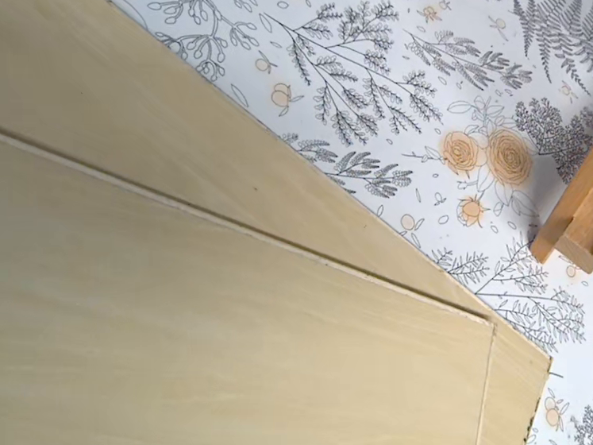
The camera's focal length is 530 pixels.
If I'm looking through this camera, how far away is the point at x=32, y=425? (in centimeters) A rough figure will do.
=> 24 cm
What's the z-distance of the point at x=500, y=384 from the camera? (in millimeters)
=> 303 mm
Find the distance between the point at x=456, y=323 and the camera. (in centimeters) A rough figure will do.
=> 30 cm
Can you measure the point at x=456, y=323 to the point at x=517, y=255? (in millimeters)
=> 75 mm
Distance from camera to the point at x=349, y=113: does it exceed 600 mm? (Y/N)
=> N
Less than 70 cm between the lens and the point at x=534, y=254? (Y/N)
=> Y
